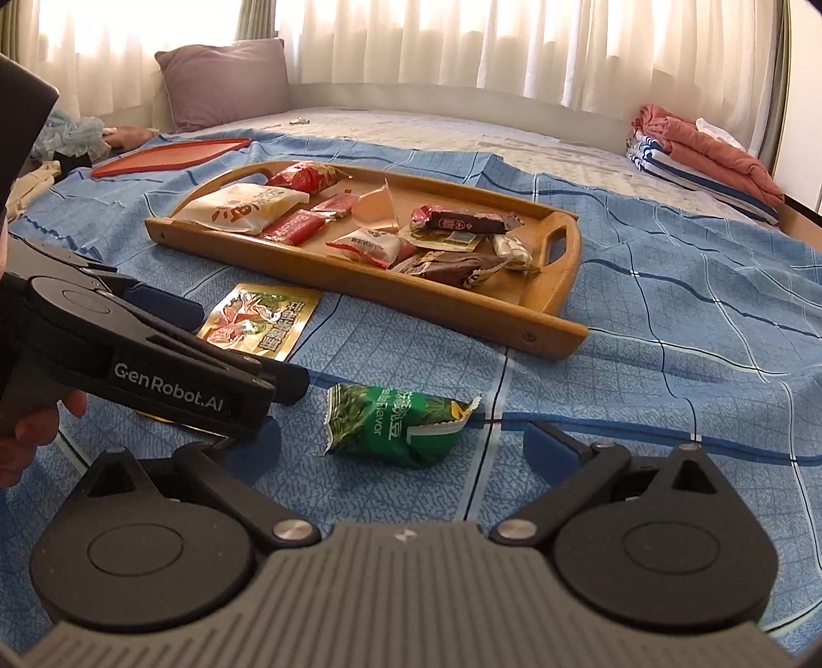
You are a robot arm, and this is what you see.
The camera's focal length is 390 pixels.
would the green pea packet at (400, 424) be more than 2.5 inches across
No
